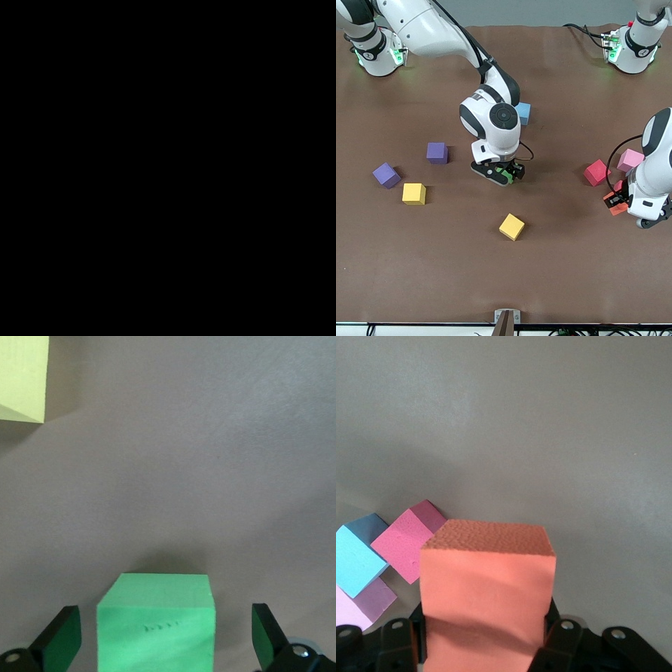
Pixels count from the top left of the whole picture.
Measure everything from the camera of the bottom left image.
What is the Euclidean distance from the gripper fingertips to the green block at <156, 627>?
1.4 cm

